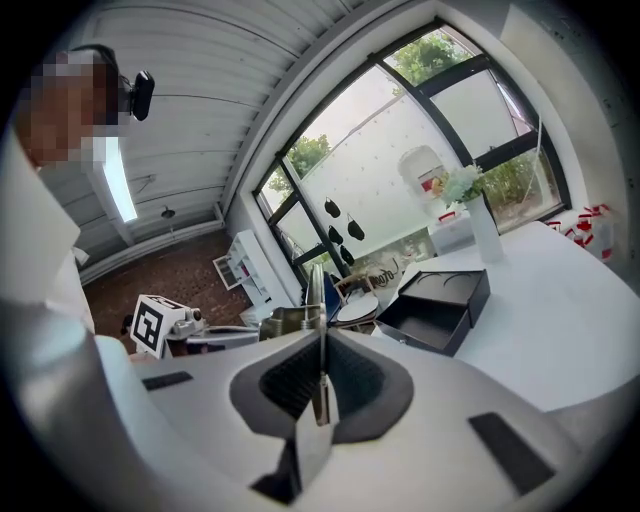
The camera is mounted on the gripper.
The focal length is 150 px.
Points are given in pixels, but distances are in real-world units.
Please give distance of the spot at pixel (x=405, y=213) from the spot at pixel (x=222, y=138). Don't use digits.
Eight feet.
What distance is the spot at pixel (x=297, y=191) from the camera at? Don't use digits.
Six feet.
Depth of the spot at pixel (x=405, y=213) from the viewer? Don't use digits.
Five feet.
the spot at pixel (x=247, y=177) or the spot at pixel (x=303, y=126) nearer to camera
The spot at pixel (x=303, y=126).
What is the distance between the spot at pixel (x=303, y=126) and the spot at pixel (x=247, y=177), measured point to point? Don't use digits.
Four feet.
